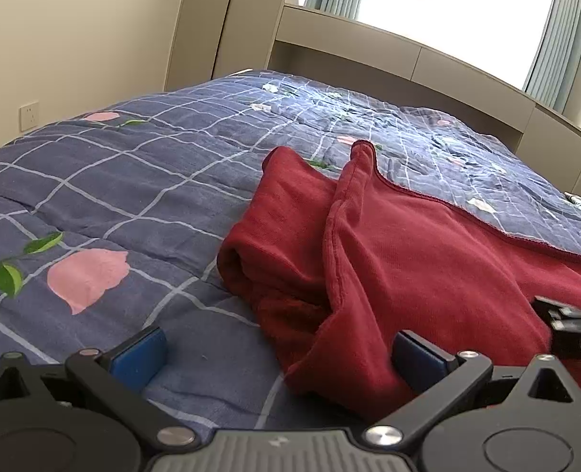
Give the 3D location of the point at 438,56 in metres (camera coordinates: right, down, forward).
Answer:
(0.717, -0.869, 1.448)

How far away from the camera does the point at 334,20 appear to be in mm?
1473

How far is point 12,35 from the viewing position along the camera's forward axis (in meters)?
0.68

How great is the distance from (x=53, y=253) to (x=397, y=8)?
2288 mm

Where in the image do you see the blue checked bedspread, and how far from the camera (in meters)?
(109, 183), 0.235 meters

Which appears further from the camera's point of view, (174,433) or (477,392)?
(477,392)

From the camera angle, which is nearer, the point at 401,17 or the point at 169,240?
the point at 169,240

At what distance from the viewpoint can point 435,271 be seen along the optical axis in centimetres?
20.1

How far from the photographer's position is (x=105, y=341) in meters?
0.13

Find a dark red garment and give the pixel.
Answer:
[410,250]

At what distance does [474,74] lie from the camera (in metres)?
1.44

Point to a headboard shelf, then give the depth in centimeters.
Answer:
(396, 55), 149.4 centimeters

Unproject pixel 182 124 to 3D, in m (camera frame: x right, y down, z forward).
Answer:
(-0.127, -0.133, 0.394)

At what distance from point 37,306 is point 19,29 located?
44.46 inches

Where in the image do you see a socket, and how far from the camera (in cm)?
[29,114], 90.2 cm

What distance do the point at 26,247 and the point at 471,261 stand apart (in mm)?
275

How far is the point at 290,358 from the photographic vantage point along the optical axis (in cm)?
14.3

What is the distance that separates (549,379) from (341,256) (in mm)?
117

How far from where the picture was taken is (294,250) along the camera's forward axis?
0.608 ft

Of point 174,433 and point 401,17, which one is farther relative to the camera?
point 401,17

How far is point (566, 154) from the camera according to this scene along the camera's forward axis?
1.48 meters
